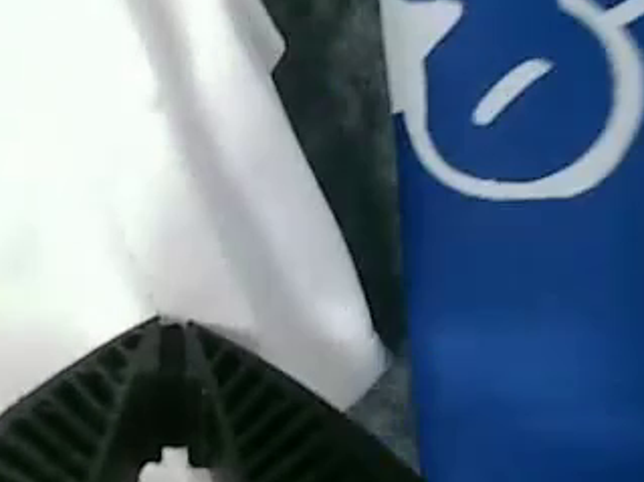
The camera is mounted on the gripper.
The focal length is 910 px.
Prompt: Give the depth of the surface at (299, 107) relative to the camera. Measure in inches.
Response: About 5.3in.

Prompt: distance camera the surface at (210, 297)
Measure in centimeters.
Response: Roughly 12.8cm from the viewpoint.

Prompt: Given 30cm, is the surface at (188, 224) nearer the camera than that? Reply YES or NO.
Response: YES

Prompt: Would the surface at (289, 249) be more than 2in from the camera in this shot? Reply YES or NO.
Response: YES

